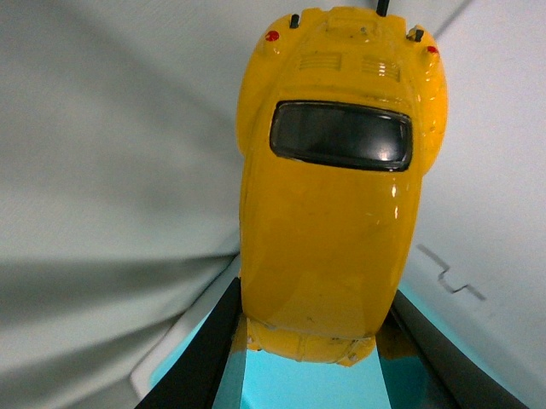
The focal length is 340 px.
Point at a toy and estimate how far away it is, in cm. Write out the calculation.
Position in the image: (342, 110)
Endpoints: (243, 173), (419, 192)
Span in pixels = √((419 − 243)² + (192 − 173)²) = 177 px
True span ≈ 3.5 cm
Depth = focal length × true span / span in pixels = 340 × 3.5 / 177 = 6.7 cm
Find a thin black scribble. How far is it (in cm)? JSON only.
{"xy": [427, 251], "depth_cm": 32.5}
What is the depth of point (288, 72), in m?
0.070
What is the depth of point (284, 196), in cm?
6.8
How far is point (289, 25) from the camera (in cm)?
7.6
